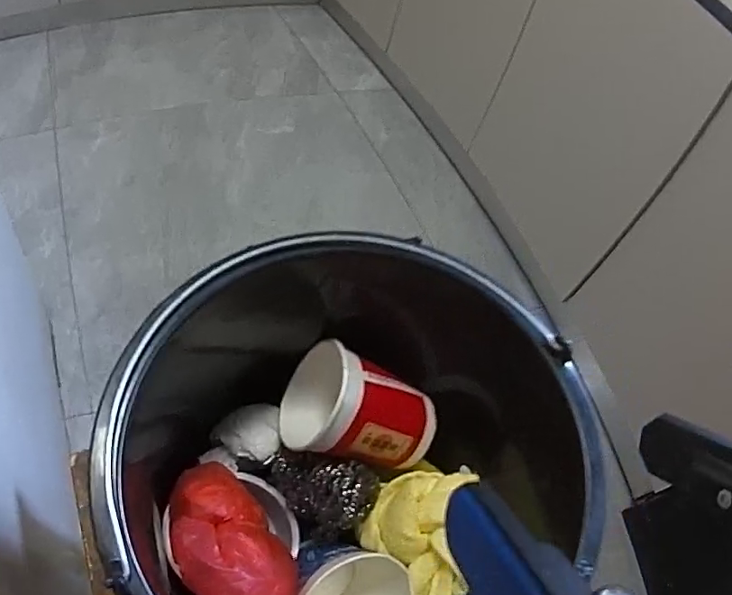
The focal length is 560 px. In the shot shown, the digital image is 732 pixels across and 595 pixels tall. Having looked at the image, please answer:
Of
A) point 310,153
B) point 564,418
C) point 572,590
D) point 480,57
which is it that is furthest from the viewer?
point 310,153

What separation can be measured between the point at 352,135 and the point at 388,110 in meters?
0.178

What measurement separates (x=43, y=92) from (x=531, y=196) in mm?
1245

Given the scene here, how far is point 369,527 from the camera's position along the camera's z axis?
12.60 inches

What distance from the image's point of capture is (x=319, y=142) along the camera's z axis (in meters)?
1.327

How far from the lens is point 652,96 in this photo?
797 mm

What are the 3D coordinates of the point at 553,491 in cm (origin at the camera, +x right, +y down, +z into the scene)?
(10.6, 10.0, 27.3)

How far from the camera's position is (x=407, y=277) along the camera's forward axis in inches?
11.90

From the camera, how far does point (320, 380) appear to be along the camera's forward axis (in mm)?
320

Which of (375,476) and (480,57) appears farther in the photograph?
(480,57)

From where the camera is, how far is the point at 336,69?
153.2 cm

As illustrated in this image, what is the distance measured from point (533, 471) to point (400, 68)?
1.374 metres

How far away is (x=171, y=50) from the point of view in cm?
141.9

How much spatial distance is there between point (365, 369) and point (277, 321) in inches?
2.29

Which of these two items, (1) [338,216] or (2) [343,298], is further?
(1) [338,216]

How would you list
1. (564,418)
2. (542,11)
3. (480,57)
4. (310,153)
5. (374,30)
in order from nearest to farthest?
1. (564,418)
2. (542,11)
3. (480,57)
4. (310,153)
5. (374,30)

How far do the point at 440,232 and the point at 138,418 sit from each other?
1.099 m

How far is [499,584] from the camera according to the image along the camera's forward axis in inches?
3.48

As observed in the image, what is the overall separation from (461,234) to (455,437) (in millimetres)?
967

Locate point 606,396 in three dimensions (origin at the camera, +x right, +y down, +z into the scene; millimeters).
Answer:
(515, 191, 1064)

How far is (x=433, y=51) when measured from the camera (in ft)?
4.280

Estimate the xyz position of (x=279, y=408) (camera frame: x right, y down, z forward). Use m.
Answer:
(-0.060, 0.079, 0.379)

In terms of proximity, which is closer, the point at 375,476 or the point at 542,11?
the point at 375,476
